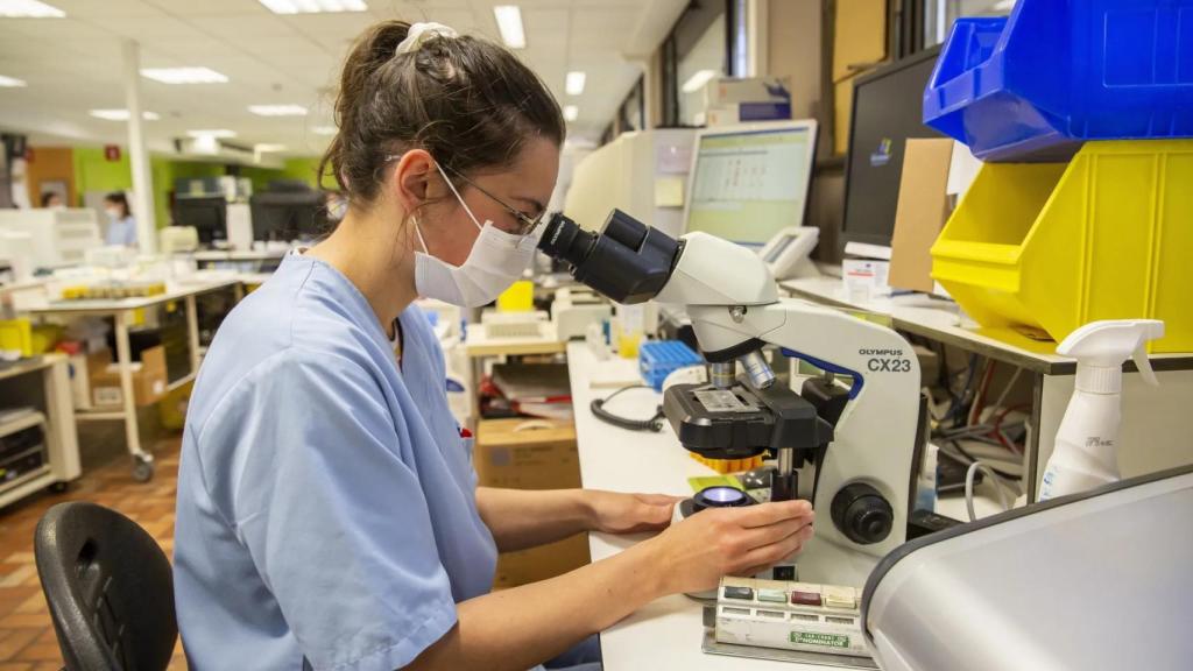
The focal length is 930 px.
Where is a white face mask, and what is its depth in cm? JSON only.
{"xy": [477, 268], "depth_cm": 89.7}
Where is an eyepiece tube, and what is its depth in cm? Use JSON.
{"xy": [614, 255], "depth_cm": 78.6}
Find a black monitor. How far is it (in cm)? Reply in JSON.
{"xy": [882, 145], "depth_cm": 145.0}
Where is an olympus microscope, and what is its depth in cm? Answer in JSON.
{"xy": [763, 411], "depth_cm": 80.3}
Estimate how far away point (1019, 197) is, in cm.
103.6
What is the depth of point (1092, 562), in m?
0.573
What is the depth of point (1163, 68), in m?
0.813
